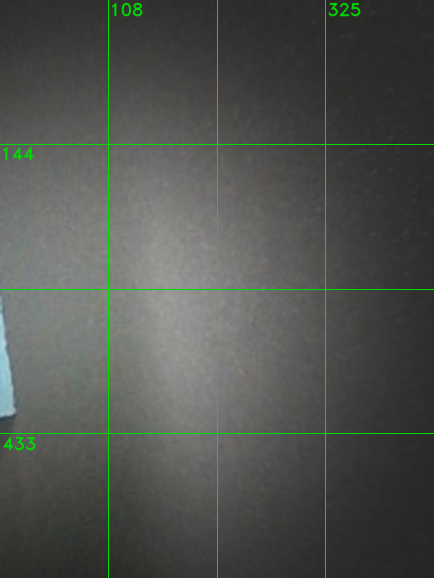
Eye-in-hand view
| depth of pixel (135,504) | 16.4 cm |
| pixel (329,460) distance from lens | 16.4 cm |
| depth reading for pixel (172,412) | 16.6 cm |
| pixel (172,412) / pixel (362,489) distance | 3.9 cm |
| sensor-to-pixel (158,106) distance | 17.1 cm |
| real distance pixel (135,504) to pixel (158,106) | 7.9 cm |
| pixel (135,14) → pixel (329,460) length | 9.6 cm |
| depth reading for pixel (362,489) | 16.4 cm |
